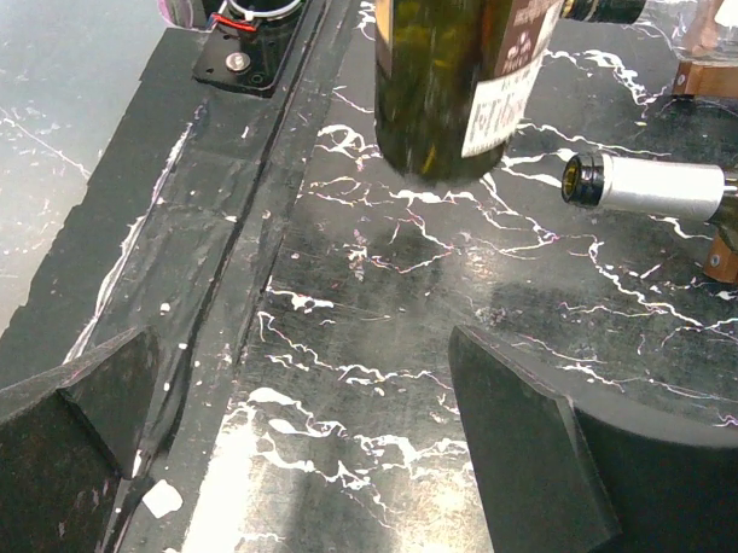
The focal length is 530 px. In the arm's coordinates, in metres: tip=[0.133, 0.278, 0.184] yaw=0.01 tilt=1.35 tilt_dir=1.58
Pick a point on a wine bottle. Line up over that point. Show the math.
Wine bottle: at (716, 15)
Spot straight below the gripper: (311, 438)
Error right in the picture: about 0.285 m
Error up in the picture: about 0.262 m
Picture right, in the arm's axes = (cos(yaw), sin(yaw)) = (cos(0.01), sin(0.01)) = (1.000, 0.010)
Picture up, in the arm's axes = (-sin(yaw), cos(yaw)) = (-0.010, 1.000)
Move = error right * picture right + error up * picture up = 0.285 * (1.000, 0.010) + 0.262 * (-0.010, 1.000) = (0.282, 0.265) m
Goal = tip + move = (0.133, 0.278) + (0.282, 0.265) = (0.415, 0.543) m
Distance to move = sqrt(0.282^2 + 0.265^2) = 0.387 m
Lined up already (within 0.02 m)? 0.387 >= 0.02, so no
